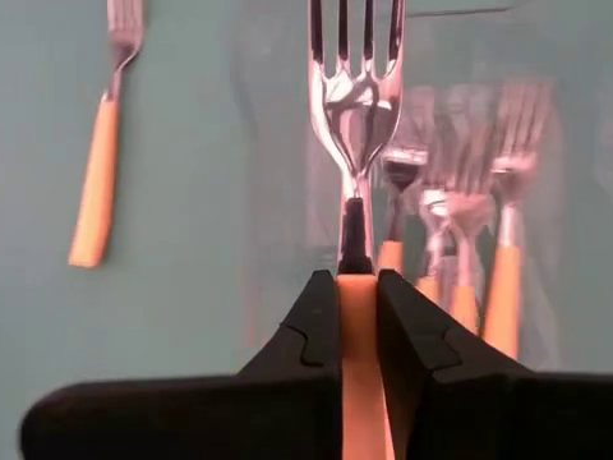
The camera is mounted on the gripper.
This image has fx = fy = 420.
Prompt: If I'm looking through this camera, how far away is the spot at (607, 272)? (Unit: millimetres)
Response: 227 millimetres

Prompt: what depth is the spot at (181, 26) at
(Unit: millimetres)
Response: 280 millimetres

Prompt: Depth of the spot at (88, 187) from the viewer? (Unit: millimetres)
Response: 277 millimetres

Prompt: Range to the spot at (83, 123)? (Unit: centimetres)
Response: 29.1 centimetres

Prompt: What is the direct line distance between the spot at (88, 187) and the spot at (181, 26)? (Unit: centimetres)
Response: 12.5 centimetres

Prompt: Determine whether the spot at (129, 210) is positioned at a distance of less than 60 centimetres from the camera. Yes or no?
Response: Yes

